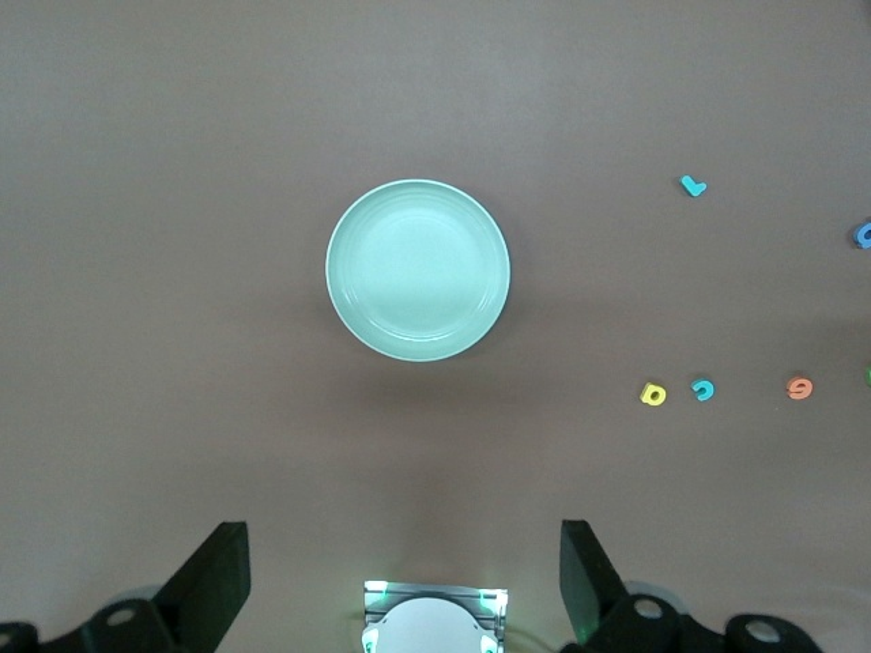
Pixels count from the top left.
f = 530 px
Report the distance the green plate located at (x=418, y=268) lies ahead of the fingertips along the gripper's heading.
Around 43.2 cm forward.
